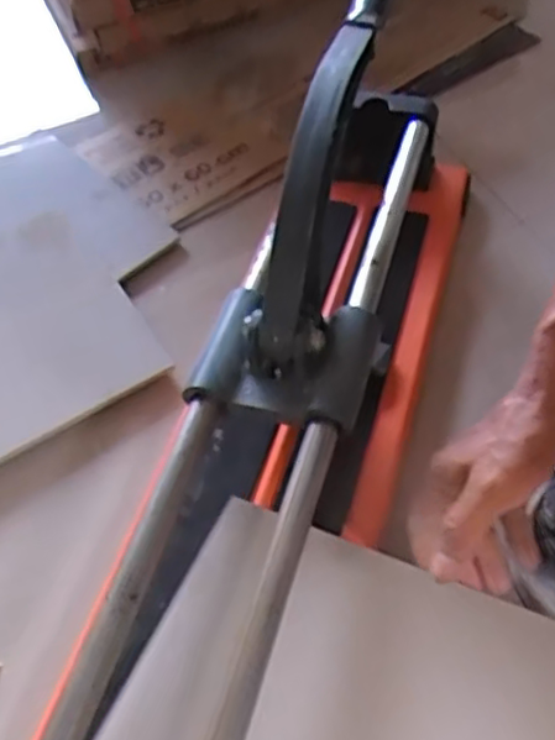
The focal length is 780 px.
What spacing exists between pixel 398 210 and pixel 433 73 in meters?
0.302

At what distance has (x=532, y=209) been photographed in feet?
2.328

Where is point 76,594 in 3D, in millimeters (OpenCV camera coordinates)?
(-132, 149, 552)

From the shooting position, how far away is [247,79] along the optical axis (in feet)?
2.836

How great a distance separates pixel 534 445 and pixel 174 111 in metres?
0.585

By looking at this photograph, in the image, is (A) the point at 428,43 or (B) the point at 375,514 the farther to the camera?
(A) the point at 428,43

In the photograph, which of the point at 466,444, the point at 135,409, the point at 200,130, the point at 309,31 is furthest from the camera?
the point at 309,31

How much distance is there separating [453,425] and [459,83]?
40.7 cm

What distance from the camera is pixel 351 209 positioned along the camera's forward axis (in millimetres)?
679

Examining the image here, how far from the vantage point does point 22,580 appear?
0.553m

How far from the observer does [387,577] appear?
0.469 meters

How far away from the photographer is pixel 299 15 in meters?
0.898

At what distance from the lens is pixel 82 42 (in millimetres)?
873

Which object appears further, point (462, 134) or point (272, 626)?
point (462, 134)

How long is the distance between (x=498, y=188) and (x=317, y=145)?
0.293m

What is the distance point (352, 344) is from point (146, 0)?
53.7 centimetres

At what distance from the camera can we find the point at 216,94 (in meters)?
0.850

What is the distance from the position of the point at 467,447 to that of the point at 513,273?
1.016 feet

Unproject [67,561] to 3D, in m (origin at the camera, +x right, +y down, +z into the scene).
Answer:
(-0.140, 0.129, 0.559)

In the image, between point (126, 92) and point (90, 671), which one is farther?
point (126, 92)

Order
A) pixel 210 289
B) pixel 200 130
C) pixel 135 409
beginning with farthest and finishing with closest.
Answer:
pixel 200 130 > pixel 210 289 > pixel 135 409

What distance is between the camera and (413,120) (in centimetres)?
64.0

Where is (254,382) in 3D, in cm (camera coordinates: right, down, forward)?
(-1.4, 0.7, 50.9)
